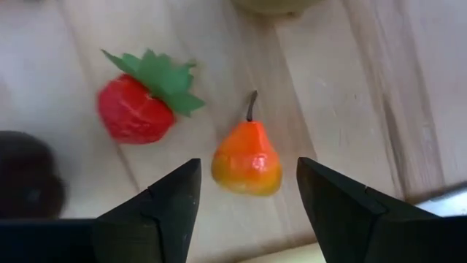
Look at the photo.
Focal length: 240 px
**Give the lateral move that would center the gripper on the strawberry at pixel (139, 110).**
left: 4.7cm

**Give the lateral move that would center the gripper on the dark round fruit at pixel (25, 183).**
left: 9.6cm

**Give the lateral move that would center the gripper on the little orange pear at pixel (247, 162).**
left: 0.5cm

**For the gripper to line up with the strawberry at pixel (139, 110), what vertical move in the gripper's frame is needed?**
up: 3.0cm

